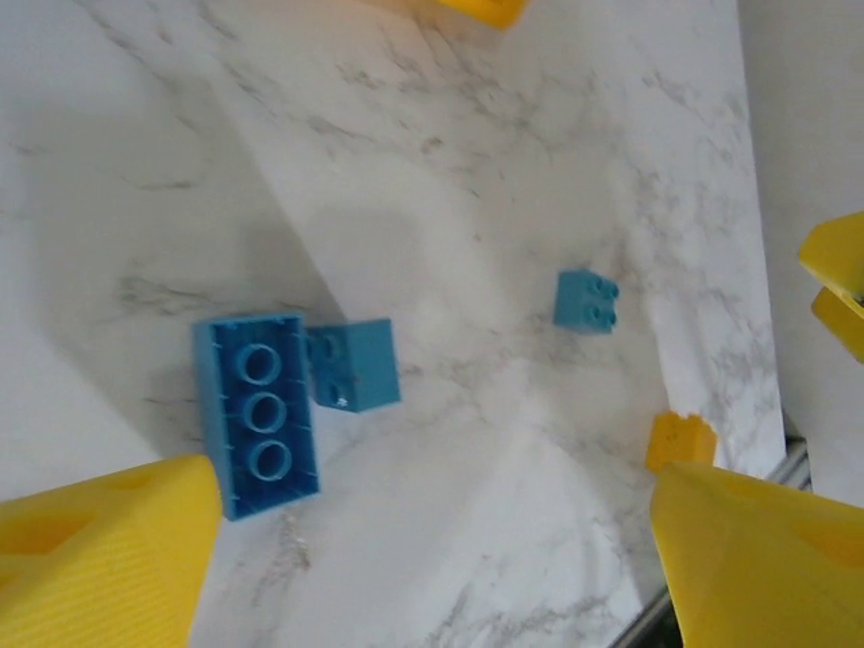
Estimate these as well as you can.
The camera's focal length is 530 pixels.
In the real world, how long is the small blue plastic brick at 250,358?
Roughly 0.063 m
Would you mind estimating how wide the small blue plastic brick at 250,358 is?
Roughly 0.034 m
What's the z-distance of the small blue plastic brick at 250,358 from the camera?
Roughly 0.173 m
